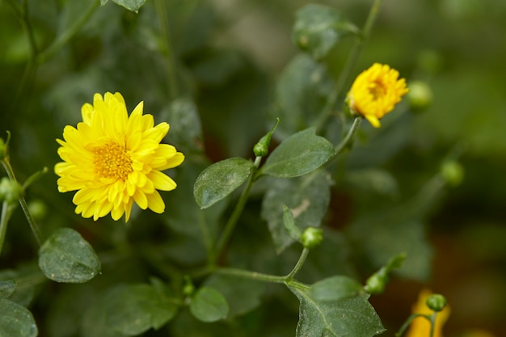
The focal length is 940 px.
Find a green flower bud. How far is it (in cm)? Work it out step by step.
Pixel: (419, 95)
Edge pixels: (419, 81), (420, 111)
Apparent size = √((420 - 419)² + (111 - 81)²) = 30 px
Physical size ≈ 1.3 cm
Distance from the camera = focal length · physical size / apparent size = 940 · 1.3 / 30 = 40.7 cm
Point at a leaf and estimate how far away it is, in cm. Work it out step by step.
Pixel: (298, 202)
Edge pixels: (269, 229), (326, 174)
Apparent size = √((326 - 269)² + (229 - 174)²) = 79 px
Physical size ≈ 3.2 cm
Distance from the camera = focal length · physical size / apparent size = 940 · 3.2 / 79 = 38.1 cm
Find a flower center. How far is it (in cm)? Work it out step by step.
Pixel: (112, 162)
Edge pixels: (93, 149), (129, 172)
Apparent size = √((129 - 93)² + (172 - 149)²) = 43 px
Physical size ≈ 1.6 cm
Distance from the camera = focal length · physical size / apparent size = 940 · 1.6 / 43 = 35.0 cm
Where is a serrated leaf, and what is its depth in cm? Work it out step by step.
Pixel: (301, 94)
Edge pixels: (283, 138), (314, 61)
Apparent size = √((314 - 283)² + (138 - 61)²) = 83 px
Physical size ≈ 3.8 cm
Distance from the camera = focal length · physical size / apparent size = 940 · 3.8 / 83 = 43.0 cm
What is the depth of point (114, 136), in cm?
33.3
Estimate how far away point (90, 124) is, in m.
0.332
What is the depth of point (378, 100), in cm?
33.4
